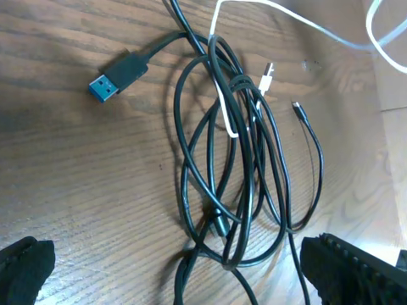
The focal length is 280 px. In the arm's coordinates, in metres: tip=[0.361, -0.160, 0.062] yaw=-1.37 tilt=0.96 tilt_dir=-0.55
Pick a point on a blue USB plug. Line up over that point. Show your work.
Blue USB plug: at (112, 78)
Where the gripper would land: (81, 233)
Offset right in the image ≈ 0.008 m
Offset up in the image ≈ 0.089 m
Image right, in the arm's axes = (cos(yaw), sin(yaw)) = (cos(-1.37), sin(-1.37)) = (0.199, -0.980)
Image up, in the arm's axes = (-sin(yaw), cos(yaw)) = (0.980, 0.199)
Move = offset right × image right + offset up × image up = 0.008 × (0.199, -0.980) + 0.089 × (0.980, 0.199) = (0.089, 0.010) m
New position = tip + move = (0.361, -0.160) + (0.089, 0.010) = (0.450, -0.150) m
Distance to move = √(0.089² + 0.010²) = 0.090 m
Lined up already (within 0.02 m)? 0.090 ≥ 0.02, so no
